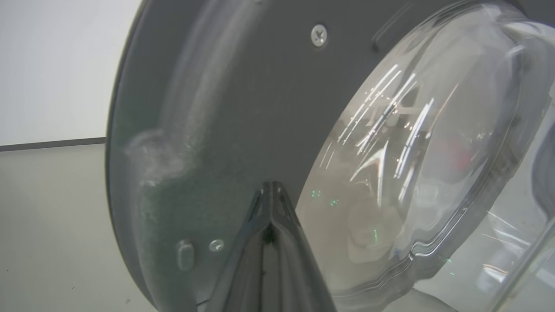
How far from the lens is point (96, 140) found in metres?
0.683
